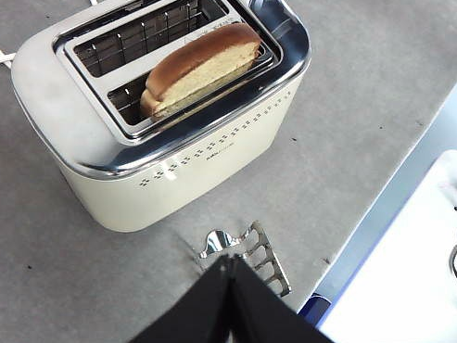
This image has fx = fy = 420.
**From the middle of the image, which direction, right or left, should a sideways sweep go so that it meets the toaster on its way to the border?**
Left

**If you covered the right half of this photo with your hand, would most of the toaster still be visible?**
Yes

